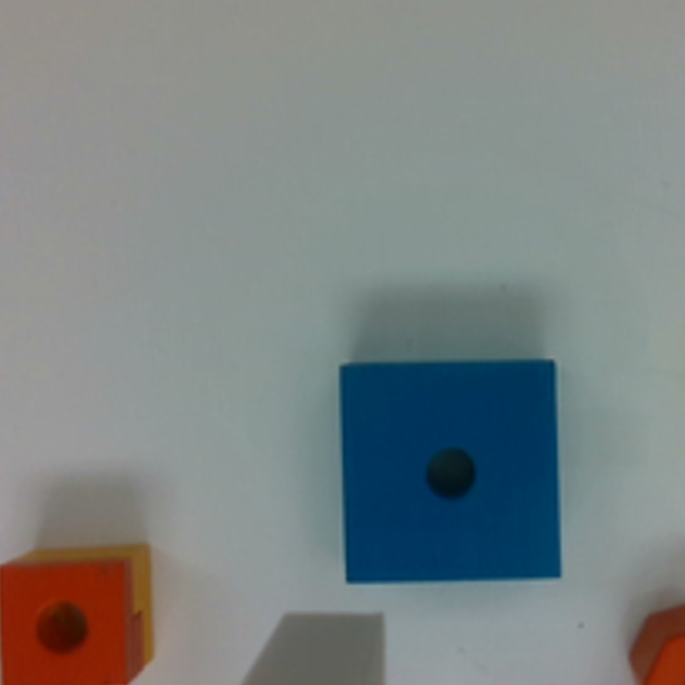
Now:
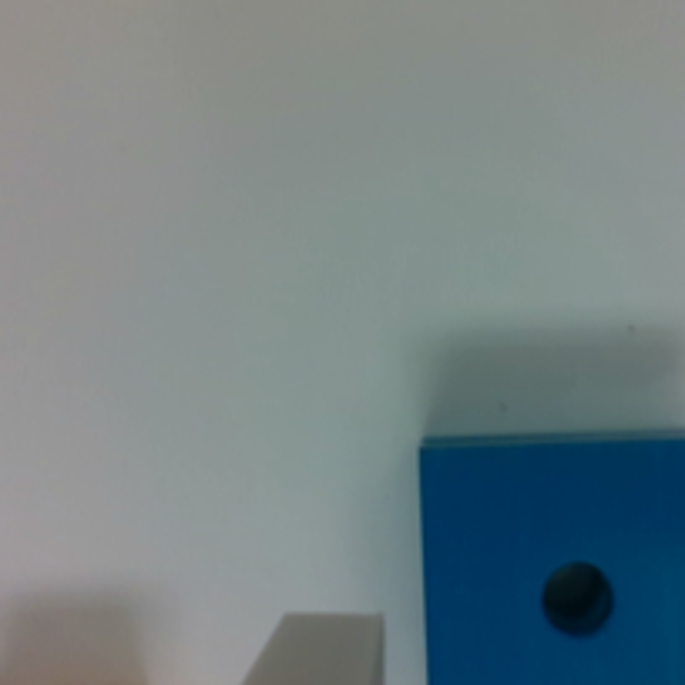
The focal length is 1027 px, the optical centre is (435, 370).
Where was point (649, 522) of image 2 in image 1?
[501, 419]
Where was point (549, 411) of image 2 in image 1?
[442, 345]
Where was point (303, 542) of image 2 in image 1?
[262, 438]
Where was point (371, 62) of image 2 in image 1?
[314, 88]
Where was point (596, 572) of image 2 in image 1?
[464, 454]
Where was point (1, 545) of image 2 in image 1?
[42, 437]
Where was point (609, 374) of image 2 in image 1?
[486, 319]
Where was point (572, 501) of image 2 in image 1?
[447, 404]
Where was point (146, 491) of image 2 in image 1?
[147, 400]
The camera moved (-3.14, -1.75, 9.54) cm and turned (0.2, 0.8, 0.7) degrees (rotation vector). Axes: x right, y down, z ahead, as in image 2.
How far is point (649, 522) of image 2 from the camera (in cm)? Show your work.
In image 1: (501, 419)
Lens distortion: small
Corrected for the turn = (501, 419) rotated by (-0.2, -0.8, -0.7) degrees = (487, 422)
Parallax in x = 487 - 649 = -162 px
Pixels from centre = 487 - 435 = 52 px
Depth = (focal length · move right - pixels from centre · move ahead) / parallax = (1027 · (-3.14) - 52 · 9.54) / (-162) = (-3224.78 - 496.08) / (-162) = -3720.86 / (-162) = 23.0 cm
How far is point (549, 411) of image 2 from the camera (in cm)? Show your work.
In image 1: (442, 345)
Lens distortion: small
Corrected for the turn = (442, 345) rotated by (-0.2, -0.8, -0.7) degrees = (427, 349)
Parallax in x = 427 - 549 = -122 px
Pixels from centre = 427 - 435 = -8 px
Depth = (focal length · move right - pixels from centre · move ahead) / parallax = (1027 · (-3.14) - (-8) · 9.54) / (-122) = (-3224.78 - (-76.32)) / (-122) = -3148.46 / (-122) = 25.8 cm
